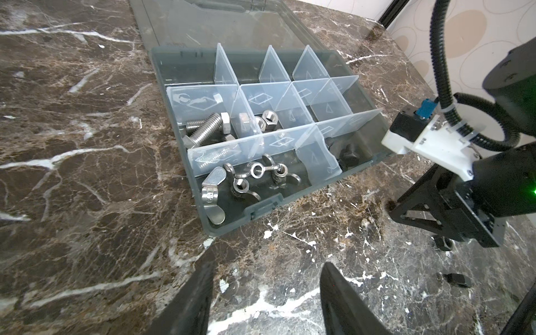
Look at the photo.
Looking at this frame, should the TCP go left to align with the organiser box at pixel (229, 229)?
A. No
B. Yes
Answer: B
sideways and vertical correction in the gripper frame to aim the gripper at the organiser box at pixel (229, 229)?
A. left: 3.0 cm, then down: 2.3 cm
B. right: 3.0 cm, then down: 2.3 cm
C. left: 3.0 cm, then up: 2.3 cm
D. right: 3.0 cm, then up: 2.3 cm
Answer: A
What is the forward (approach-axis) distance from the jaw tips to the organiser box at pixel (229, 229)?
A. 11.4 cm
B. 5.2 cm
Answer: B
